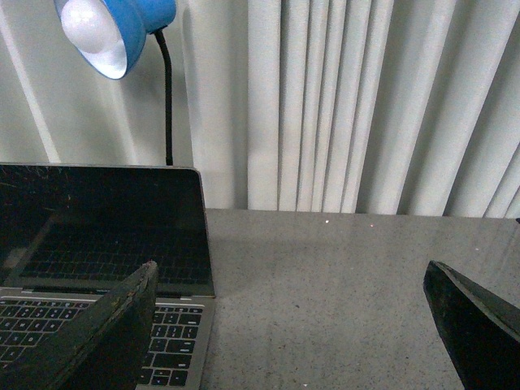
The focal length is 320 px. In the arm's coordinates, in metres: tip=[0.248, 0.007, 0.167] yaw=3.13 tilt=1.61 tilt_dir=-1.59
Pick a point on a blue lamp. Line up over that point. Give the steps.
Blue lamp: at (114, 28)
Spot straight below the gripper: below the picture
Gap right in the picture ≈ -0.165 m
Gap up in the picture ≈ 0.318 m
Picture right, in the arm's axes = (cos(yaw), sin(yaw)) = (cos(3.13), sin(3.13)) = (-1.000, 0.012)
Picture up, in the arm's axes = (-sin(yaw), cos(yaw)) = (-0.012, -1.000)
Move = gap right × picture right + gap up × picture up = -0.165 × (-1.000, 0.012) + 0.318 × (-0.012, -1.000) = (0.161, -0.320) m
New position = tip + move = (0.248, 0.007) + (0.161, -0.320) = (0.409, -0.313) m
Distance to move = √(0.161² + (-0.320)²) = 0.358 m
Lined up before the move (within 0.02 m)? 0.358 ≥ 0.02, so no
